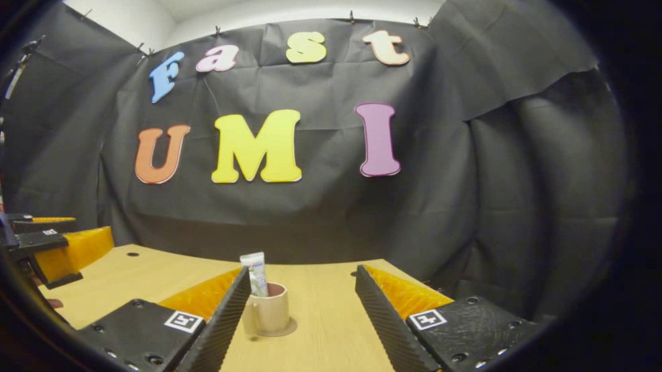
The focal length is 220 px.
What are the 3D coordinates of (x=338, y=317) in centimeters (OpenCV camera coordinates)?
(2.6, 30.7, 36.7)

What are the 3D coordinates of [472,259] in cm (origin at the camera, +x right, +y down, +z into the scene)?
(57.4, 33.9, 67.6)

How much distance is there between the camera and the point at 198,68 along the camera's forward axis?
84.2 centimetres

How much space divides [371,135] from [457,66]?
0.64 m

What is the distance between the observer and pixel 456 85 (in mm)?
775

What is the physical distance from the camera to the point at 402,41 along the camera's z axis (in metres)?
0.85

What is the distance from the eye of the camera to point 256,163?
77.0 centimetres

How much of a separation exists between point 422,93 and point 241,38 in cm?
101.7

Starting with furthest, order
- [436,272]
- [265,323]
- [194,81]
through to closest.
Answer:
[194,81]
[436,272]
[265,323]

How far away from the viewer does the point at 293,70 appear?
851 mm

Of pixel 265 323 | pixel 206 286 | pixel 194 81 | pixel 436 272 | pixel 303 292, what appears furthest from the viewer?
pixel 194 81

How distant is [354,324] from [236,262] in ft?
1.86

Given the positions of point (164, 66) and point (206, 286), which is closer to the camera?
point (206, 286)

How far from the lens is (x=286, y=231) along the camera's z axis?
2.461 feet

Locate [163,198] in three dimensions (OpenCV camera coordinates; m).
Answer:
(-0.731, 0.079, 0.742)

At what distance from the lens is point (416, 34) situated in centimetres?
85.1

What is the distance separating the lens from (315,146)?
2.559 ft

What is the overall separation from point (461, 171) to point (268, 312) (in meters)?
0.80

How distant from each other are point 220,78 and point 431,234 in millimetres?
1204

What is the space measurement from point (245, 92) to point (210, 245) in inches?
29.80

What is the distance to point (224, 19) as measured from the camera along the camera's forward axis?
971mm

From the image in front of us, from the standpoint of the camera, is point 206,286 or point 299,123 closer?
point 206,286

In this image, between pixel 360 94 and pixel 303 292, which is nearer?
pixel 303 292
